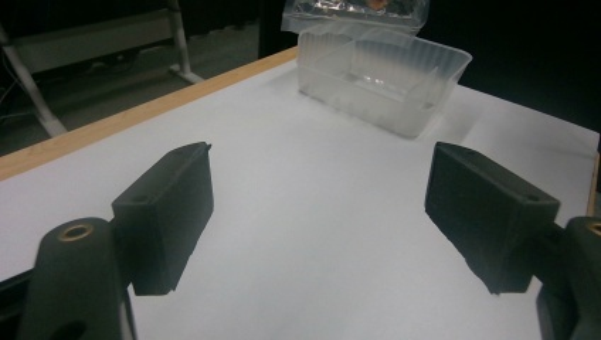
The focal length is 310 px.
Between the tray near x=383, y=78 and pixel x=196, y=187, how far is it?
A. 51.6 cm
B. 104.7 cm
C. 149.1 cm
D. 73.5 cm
A
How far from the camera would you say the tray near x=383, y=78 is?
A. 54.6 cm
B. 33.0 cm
A
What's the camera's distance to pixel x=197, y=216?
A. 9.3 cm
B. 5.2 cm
A
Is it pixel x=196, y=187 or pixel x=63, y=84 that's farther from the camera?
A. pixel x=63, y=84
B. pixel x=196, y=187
A
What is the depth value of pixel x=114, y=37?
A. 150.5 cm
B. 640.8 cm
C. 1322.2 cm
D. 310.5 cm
A
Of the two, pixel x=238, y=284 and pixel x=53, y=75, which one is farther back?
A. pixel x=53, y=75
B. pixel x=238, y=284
A
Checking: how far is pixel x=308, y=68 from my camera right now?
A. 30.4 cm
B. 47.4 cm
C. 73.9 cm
B
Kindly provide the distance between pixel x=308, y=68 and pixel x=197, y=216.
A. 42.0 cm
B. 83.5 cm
A
